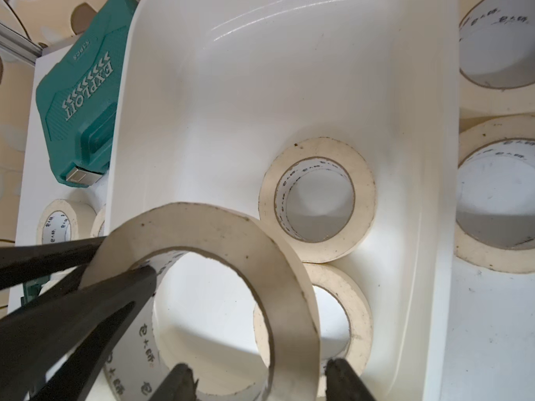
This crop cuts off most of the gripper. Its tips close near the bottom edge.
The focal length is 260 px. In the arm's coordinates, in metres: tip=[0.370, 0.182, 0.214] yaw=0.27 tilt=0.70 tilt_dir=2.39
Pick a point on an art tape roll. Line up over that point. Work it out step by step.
Art tape roll: pixel (321, 153)
Where the gripper would land: (263, 370)
Gap right in the image: about 0.000 m
Gap up in the image: about 0.141 m
Image right, in the arm's axes = (cos(yaw), sin(yaw)) = (cos(0.27), sin(0.27)) = (0.964, 0.267)
Image up, in the arm's axes = (-sin(yaw), cos(yaw)) = (-0.267, 0.964)
Move = gap right * image right + gap up * image up = 0.000 * (0.964, 0.267) + 0.141 * (-0.267, 0.964) = (-0.038, 0.136) m
New position = tip + move = (0.370, 0.182) + (-0.038, 0.136) = (0.332, 0.318) m
Distance to move = sqrt((-0.038)^2 + 0.136^2) = 0.141 m
Lined up already (within 0.02 m)? 0.141 >= 0.02, so no
